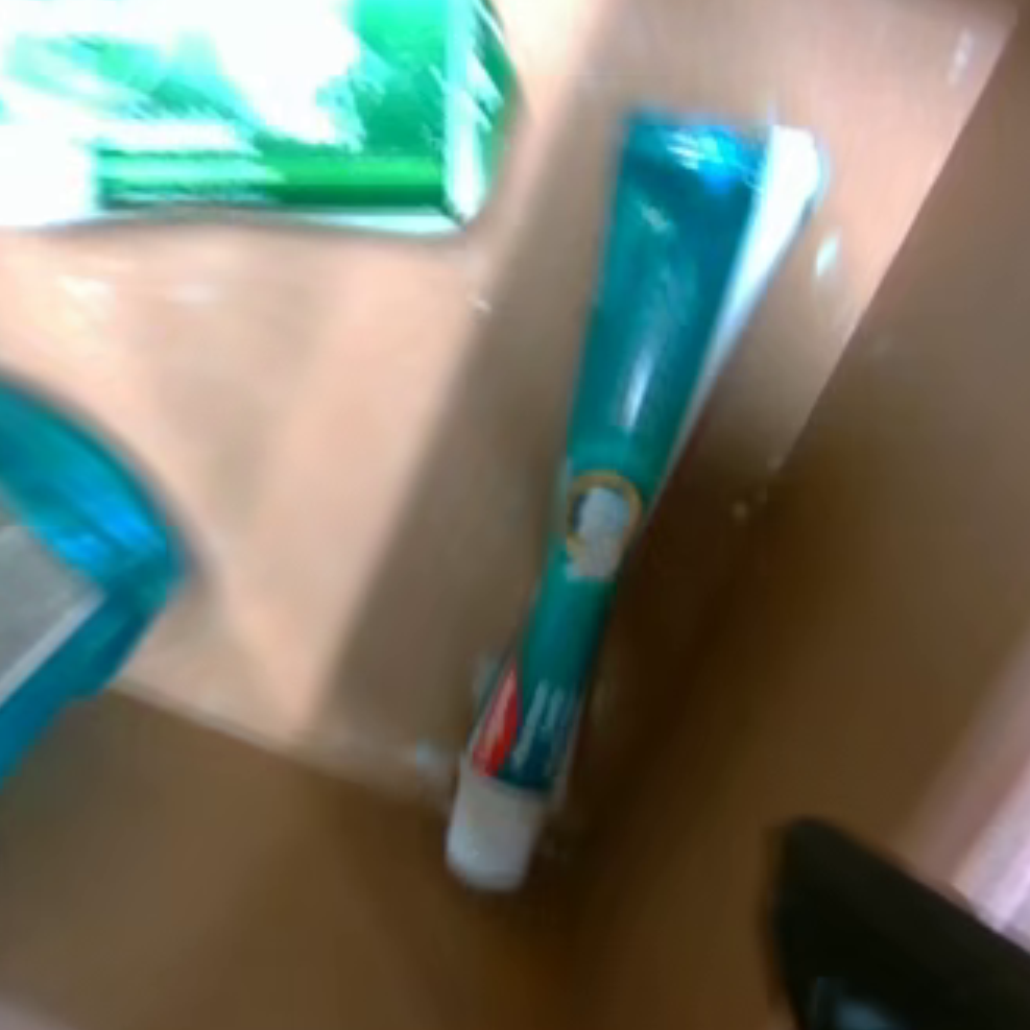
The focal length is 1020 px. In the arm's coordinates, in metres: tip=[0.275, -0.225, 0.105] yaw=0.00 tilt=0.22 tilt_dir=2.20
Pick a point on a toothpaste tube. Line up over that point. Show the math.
Toothpaste tube: at (718, 186)
Going straight down, the gripper lands at: (439, 505)
Error right in the image ≈ 0.045 m
Error up in the image ≈ 0.062 m
Image right, in the arm's axes = (cos(yaw), sin(yaw)) = (cos(0.00), sin(0.00)) = (1.000, 0.000)
Image up, in the arm's axes = (-sin(yaw), cos(yaw)) = (0.000, 1.000)
Move = error right × image right + error up × image up = 0.045 × (1.000, 0.000) + 0.062 × (0.000, 1.000) = (0.045, 0.062) m
New position = tip + move = (0.275, -0.225) + (0.045, 0.062) = (0.320, -0.163) m
Length of the move = √(0.045² + 0.062²) = 0.077 m
Lined up to begin with (within 0.02 m)? 0.077 ≥ 0.02, so no
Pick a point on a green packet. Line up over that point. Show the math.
Green packet: at (245, 67)
Going straight down, the gripper lands at: (439, 505)
Error right in the image ≈ -0.030 m
Error up in the image ≈ 0.078 m
Image right, in the arm's axes = (cos(yaw), sin(yaw)) = (cos(0.00), sin(0.00)) = (1.000, 0.000)
Image up, in the arm's axes = (-sin(yaw), cos(yaw)) = (0.000, 1.000)
Move = error right × image right + error up × image up = -0.030 × (1.000, 0.000) + 0.078 × (0.000, 1.000) = (-0.030, 0.078) m
New position = tip + move = (0.275, -0.225) + (-0.030, 0.078) = (0.245, -0.147) m
Length of the move = √((-0.030)² + 0.078²) = 0.084 m
Lined up to begin with (within 0.02 m)? 0.084 ≥ 0.02, so no
